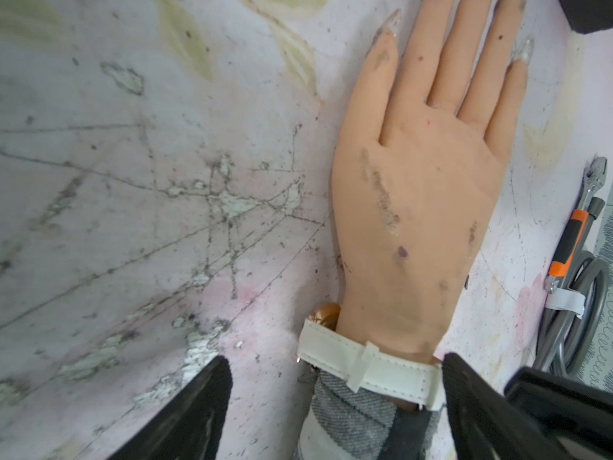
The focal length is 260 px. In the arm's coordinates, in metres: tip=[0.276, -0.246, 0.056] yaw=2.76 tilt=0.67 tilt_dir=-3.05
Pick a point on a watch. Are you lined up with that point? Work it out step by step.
Watch: at (387, 372)
Where the gripper would land if lowered vertically: (304, 336)
Error right in the image ≈ 0.025 m
Error up in the image ≈ -0.011 m
Image right, in the arm's axes = (cos(yaw), sin(yaw)) = (cos(2.76), sin(2.76)) = (-0.928, 0.372)
Image up, in the arm's axes = (-sin(yaw), cos(yaw)) = (-0.372, -0.928)
Move = error right · image right + error up · image up = 0.025 · (-0.928, 0.372) + (-0.011) · (-0.372, -0.928) = (-0.019, 0.020) m
Goal = tip + move = (0.276, -0.246) + (-0.019, 0.020) = (0.257, -0.226) m
Length of the move = √((-0.019)² + 0.020²) = 0.028 m
Lined up (within 0.02 m)? 0.028 ≥ 0.02, so no
